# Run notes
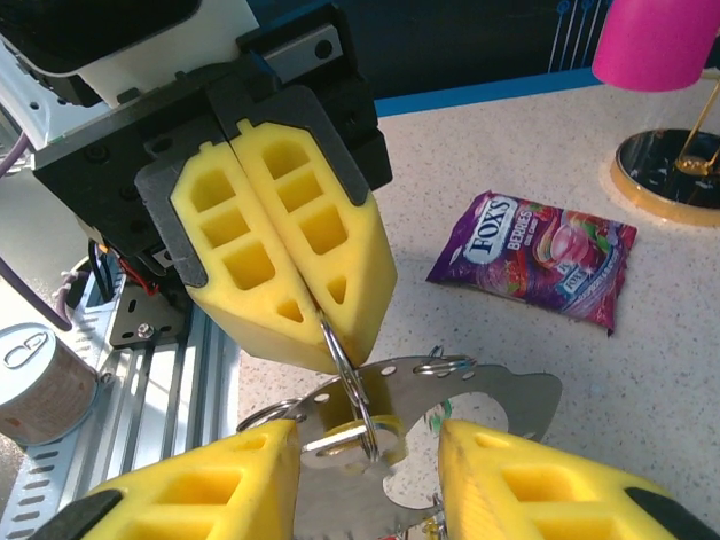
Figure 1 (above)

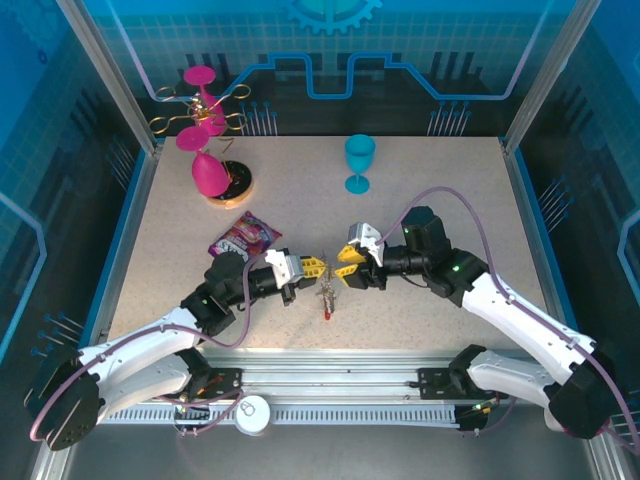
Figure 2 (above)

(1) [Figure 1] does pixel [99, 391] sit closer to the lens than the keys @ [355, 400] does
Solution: no
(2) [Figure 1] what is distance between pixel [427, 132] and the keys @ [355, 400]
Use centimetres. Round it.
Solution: 56 cm
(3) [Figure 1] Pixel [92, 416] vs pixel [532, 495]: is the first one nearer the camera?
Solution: no
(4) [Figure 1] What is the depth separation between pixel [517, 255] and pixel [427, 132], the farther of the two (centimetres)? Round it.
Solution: 21 cm
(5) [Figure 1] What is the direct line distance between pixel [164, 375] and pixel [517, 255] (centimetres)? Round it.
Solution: 33 cm
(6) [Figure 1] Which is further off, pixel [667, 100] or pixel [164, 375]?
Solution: pixel [667, 100]
